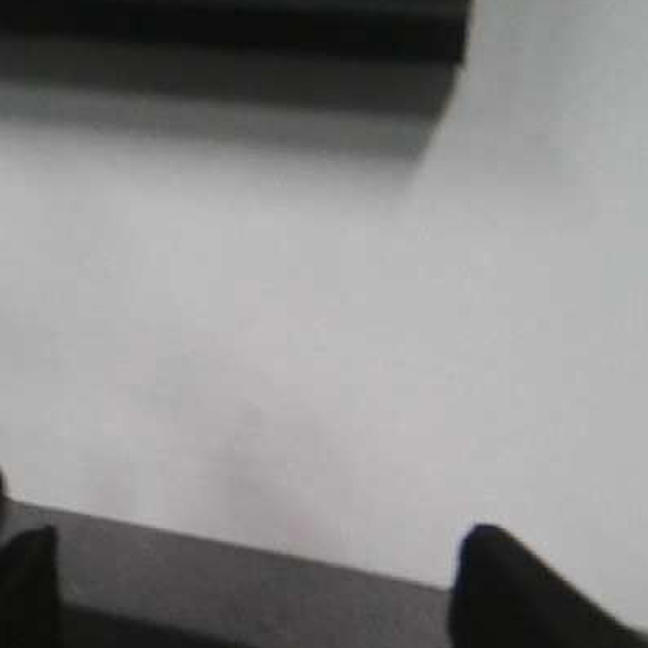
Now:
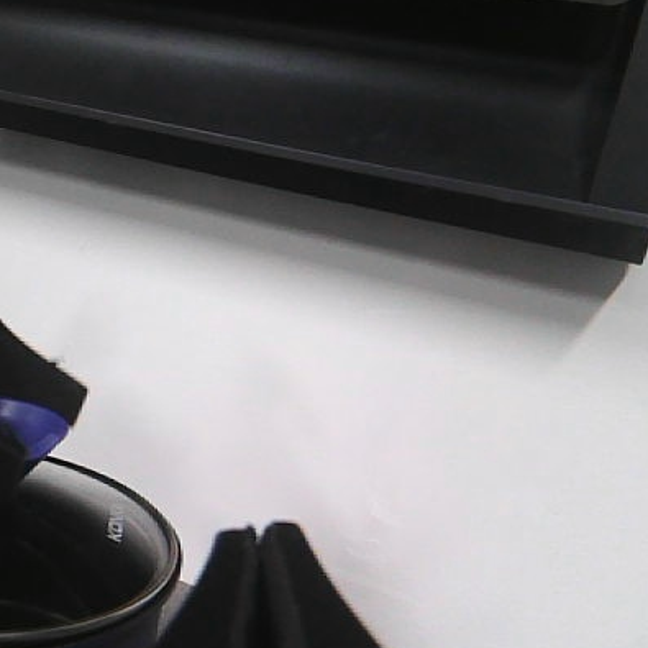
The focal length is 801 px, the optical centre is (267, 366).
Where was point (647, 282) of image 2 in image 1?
[478, 89]
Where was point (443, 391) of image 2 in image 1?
[291, 255]
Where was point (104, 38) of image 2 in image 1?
out of view
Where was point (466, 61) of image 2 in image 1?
out of view
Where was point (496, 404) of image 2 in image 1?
[348, 258]
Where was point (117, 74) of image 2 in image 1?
out of view
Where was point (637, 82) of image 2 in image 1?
out of view
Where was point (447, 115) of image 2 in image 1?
out of view
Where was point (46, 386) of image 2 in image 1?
moved
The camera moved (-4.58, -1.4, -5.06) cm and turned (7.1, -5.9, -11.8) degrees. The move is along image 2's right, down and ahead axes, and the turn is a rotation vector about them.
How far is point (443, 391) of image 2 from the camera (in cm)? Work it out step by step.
Same point in image 1: (291, 255)
Lens distortion: small
Corrected for the turn = (291, 255) rotated by (-7.1, 5.9, 11.8) degrees = (385, 370)
Parallax in x = 385 - 443 = -58 px
Pixels from centre = 385 - 267 = 118 px
Depth = (focal length · move right - pixels from centre · move ahead) / parallax = (801 · (-4.58) - 118 · (-5.06)) / (-58) = (-3668.58 - (-597.08)) / (-58) = -3071.5 / (-58) = 53.0 cm
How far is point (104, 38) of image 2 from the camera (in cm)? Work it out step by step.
Same point in image 1: out of view, so can't triangulate
Depth by eye ≈ 52.7 cm
